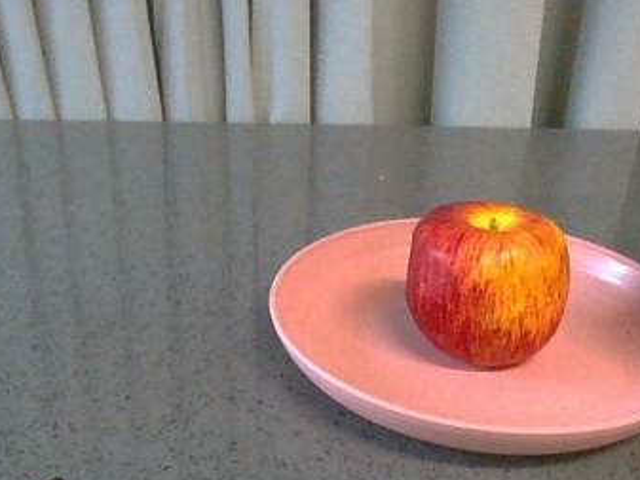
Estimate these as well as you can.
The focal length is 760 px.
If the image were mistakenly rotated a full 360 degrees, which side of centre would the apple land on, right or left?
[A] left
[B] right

B

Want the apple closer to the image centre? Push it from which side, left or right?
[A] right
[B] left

A

